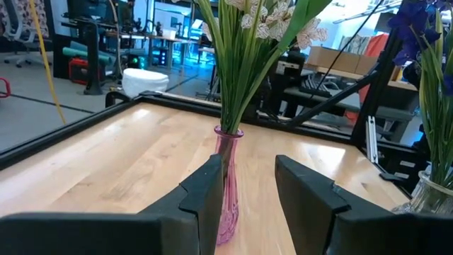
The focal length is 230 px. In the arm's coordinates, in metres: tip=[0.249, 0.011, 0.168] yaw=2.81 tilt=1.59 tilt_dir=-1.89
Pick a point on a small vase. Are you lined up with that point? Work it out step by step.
Small vase: pixel (227, 140)
Where the gripper would land if it went straight down: below the picture
Offset right in the picture ≈ -0.009 m
Offset up in the picture ≈ 0.077 m
Picture right, in the arm's axes = (cos(yaw), sin(yaw)) = (cos(2.81), sin(2.81)) = (-0.946, 0.326)
Picture up, in the arm's axes = (-sin(yaw), cos(yaw)) = (-0.326, -0.946)
Move = offset right · picture right + offset up · picture up = -0.009 · (-0.946, 0.326) + 0.077 · (-0.326, -0.946) = (-0.017, -0.076) m
Target = tip + move = (0.249, 0.011) + (-0.017, -0.076) = (0.232, -0.065) m
Distance to move = √((-0.017)² + (-0.076)²) = 0.078 m
Lined up (within 0.02 m)? 0.078 ≥ 0.02, so no
